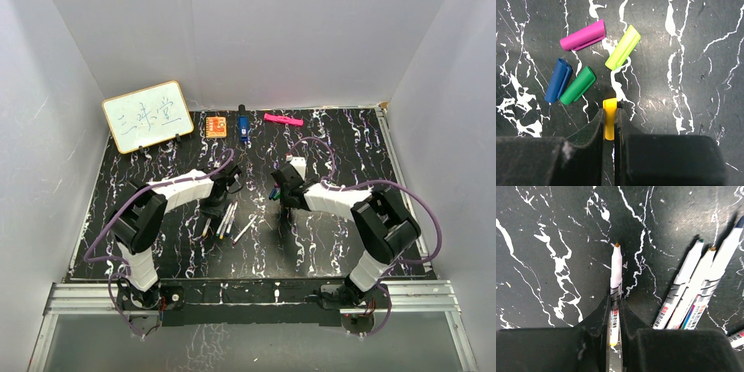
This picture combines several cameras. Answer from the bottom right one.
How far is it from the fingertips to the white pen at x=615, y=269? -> 3.8 cm
